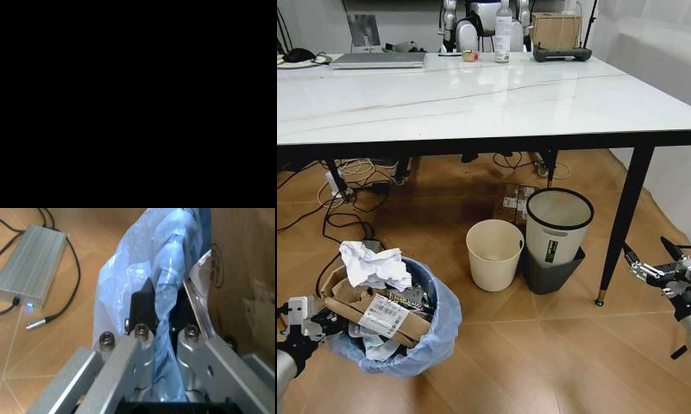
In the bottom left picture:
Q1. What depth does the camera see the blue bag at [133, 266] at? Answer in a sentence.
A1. The range from the camera to the blue bag at [133, 266] is 147mm.

